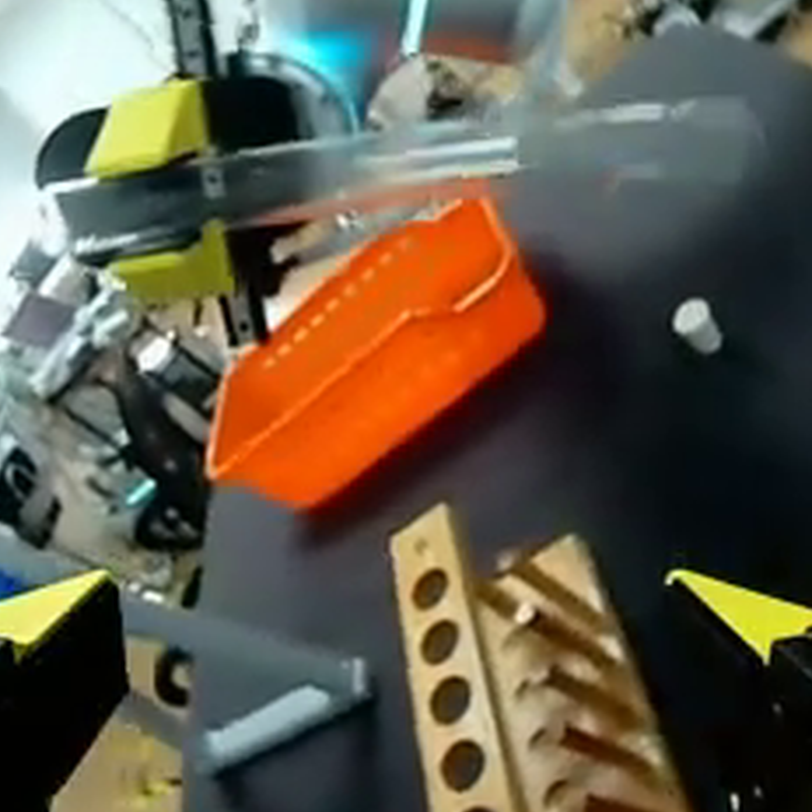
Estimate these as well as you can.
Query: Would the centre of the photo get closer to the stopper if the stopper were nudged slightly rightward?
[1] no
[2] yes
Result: 1
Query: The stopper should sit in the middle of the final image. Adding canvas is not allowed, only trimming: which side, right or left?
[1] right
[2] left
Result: 2
